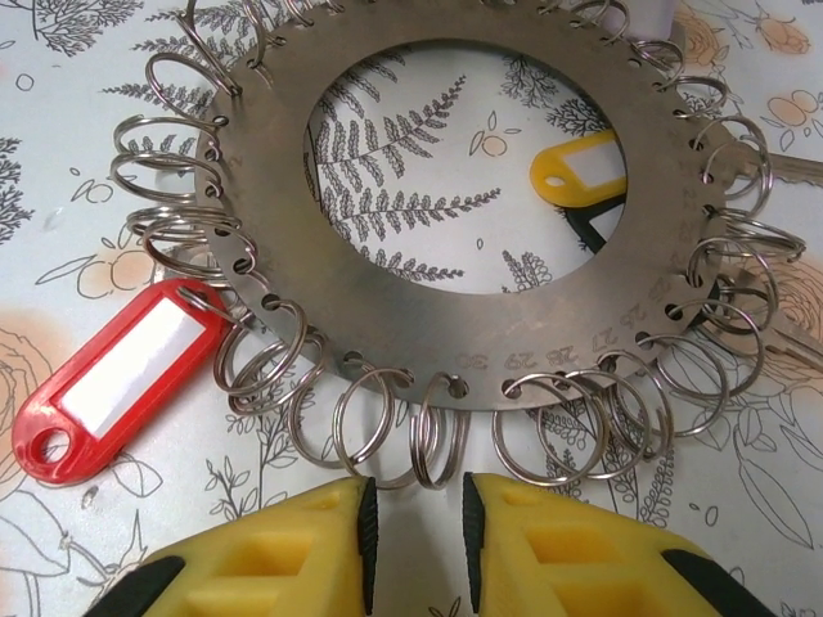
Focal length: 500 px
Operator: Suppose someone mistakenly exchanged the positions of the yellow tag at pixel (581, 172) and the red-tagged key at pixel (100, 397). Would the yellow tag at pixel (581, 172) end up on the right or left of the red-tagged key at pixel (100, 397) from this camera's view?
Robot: left
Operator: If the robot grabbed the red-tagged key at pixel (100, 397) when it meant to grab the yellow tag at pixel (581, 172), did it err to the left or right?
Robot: left
